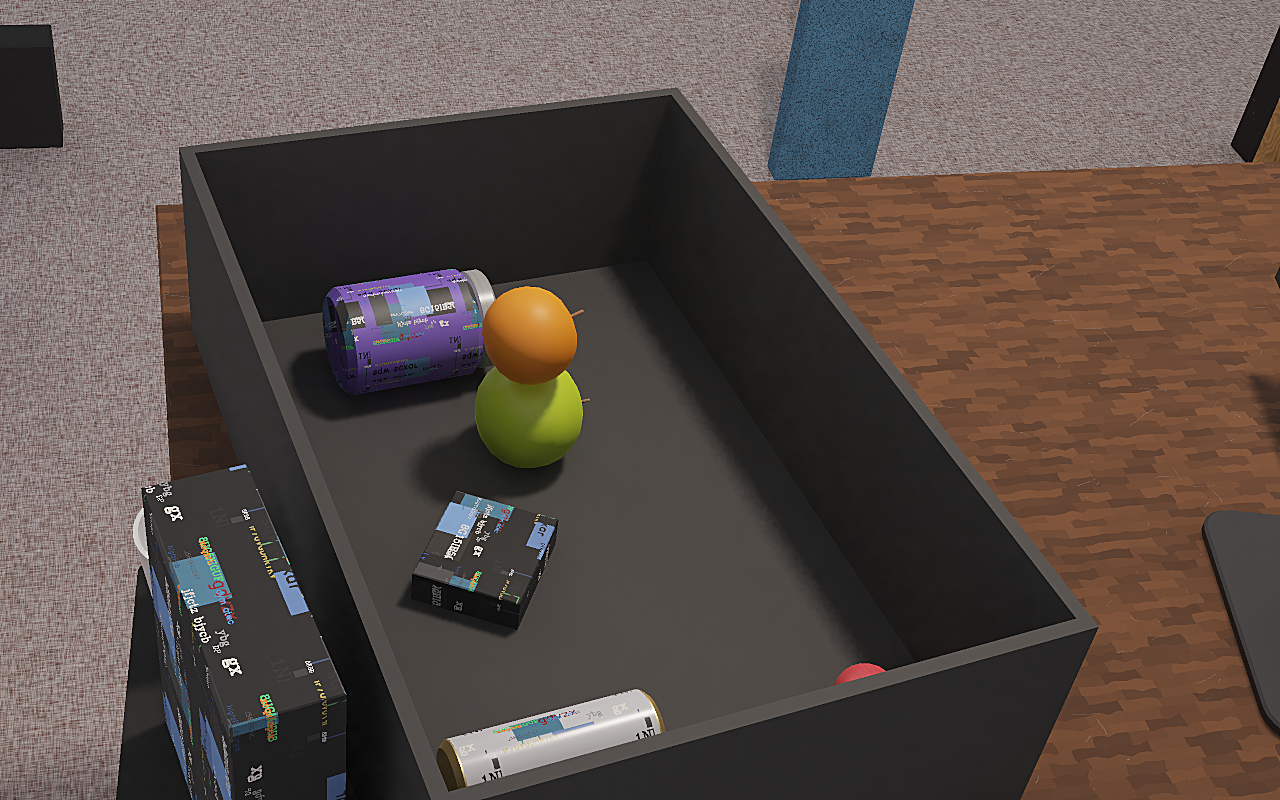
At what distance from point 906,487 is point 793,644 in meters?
0.135

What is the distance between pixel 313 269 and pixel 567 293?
21.7 cm

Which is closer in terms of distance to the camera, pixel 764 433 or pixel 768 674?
pixel 768 674

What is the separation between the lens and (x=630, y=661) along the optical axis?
1124 mm

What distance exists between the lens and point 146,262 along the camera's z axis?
9.338 ft

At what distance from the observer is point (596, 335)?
137.9 cm

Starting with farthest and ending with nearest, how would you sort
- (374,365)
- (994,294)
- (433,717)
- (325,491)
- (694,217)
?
(994,294), (694,217), (374,365), (433,717), (325,491)

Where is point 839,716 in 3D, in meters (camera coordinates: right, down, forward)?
(0.109, 0.173, 0.918)

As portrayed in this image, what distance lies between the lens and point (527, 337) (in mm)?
1148

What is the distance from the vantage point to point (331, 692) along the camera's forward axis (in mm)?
824

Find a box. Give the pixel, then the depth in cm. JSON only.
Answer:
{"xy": [239, 648], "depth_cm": 83.7}

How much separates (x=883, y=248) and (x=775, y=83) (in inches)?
82.33

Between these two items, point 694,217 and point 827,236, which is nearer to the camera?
point 694,217

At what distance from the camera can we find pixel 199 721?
0.897 m

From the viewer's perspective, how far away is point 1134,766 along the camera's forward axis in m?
1.113

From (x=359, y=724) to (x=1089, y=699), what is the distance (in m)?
0.505

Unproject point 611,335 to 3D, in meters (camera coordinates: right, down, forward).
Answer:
(-0.023, -0.053, 1.381)

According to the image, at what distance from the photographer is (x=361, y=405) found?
128.1 centimetres
